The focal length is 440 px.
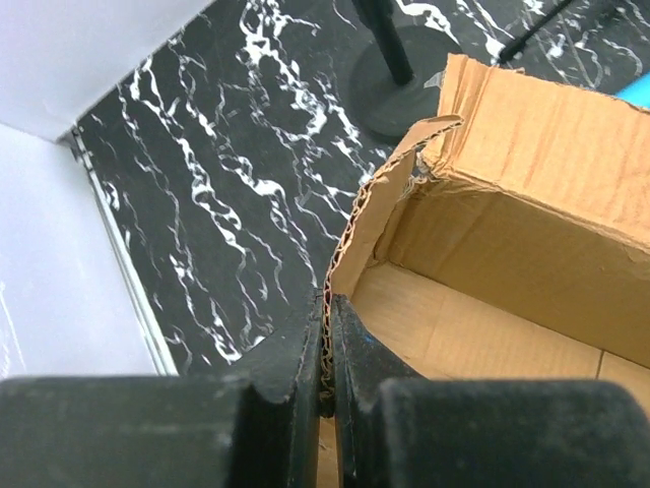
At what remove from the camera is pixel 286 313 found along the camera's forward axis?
41.4cm

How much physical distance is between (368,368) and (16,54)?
536 mm

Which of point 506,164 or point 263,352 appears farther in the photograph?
point 506,164

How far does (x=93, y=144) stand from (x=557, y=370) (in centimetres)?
53.8

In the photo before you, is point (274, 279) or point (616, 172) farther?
point (274, 279)

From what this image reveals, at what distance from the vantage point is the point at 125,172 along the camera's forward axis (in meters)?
0.509

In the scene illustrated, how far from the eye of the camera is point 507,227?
0.211m

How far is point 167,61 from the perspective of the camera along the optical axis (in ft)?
1.678

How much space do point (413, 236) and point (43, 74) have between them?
1.506 feet

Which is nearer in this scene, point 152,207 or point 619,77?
point 619,77

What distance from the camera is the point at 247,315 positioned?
428 millimetres

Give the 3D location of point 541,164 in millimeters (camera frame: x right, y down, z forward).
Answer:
(95, -35, 190)

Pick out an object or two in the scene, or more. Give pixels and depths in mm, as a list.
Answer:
- cardboard box (571, 234): 192 mm

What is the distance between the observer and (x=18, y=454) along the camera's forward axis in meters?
0.030

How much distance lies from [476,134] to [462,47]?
23.3 centimetres

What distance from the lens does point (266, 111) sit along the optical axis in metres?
0.454

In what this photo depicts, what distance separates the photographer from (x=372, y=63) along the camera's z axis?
40.9 cm

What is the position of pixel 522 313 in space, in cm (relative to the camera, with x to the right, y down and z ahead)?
(13.4, 4.7, 29.2)
